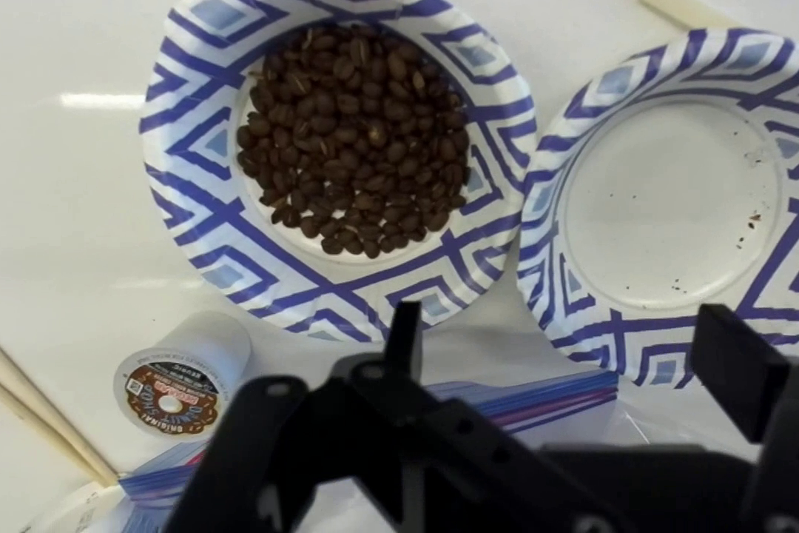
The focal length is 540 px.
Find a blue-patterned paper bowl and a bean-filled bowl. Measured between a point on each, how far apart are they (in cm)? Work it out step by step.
Blue-patterned paper bowl: at (328, 297), depth ≈ 24.0 cm
Bean-filled bowl: at (337, 124), depth ≈ 22.1 cm
Gap across the image ≈ 7.2 cm
Depth gap = 24.0 - 22.1 = 1.9 cm
Straight-line distance = sqrt(gap across the image^2 + depth gap^2) = sqrt(7.2^2 + 1.9^2) = 7.4 cm
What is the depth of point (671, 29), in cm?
22.1
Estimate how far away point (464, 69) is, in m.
0.205
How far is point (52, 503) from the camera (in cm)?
31.3
